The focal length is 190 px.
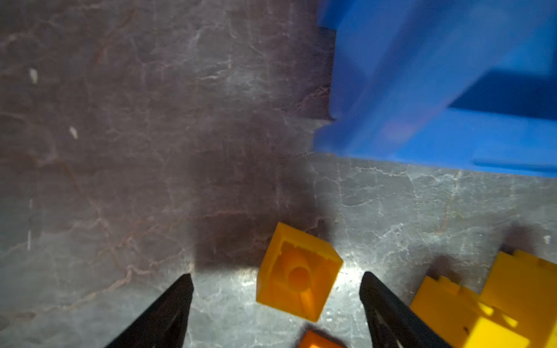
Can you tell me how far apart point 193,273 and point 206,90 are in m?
0.09

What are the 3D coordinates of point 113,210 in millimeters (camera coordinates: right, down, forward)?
(-86, 19, 103)

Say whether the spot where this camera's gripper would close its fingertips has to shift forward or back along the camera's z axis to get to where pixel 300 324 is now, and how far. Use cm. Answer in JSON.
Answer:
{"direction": "forward", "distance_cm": 2.5}

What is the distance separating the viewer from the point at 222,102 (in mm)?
102

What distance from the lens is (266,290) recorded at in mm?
93

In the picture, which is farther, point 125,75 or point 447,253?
point 447,253

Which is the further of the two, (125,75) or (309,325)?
(309,325)

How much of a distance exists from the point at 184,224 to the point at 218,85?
7.2cm

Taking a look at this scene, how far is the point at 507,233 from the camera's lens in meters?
0.12

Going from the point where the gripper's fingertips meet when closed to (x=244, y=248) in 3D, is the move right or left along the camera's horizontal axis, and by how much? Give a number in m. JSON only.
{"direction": "left", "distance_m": 0.017}

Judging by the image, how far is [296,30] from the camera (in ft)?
0.33

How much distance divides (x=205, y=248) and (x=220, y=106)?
2.86 inches

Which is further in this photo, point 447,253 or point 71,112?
point 447,253

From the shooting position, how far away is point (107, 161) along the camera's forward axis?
101 millimetres

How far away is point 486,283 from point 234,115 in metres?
0.19

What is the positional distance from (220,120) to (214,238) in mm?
60

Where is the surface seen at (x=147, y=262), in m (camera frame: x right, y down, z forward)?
(-0.071, 0.046, 0.108)

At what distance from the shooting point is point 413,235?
0.392ft

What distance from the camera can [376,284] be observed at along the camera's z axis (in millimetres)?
84

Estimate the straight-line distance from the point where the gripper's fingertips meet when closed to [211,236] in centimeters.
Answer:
4.2

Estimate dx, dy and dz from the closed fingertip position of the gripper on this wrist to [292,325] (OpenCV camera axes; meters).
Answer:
(0.011, 0.036, 0.025)

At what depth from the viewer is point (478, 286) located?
5.02 inches

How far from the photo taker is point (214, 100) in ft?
0.33

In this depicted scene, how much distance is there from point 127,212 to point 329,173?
111 millimetres

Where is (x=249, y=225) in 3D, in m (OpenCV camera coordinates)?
(-0.015, 0.028, 0.110)
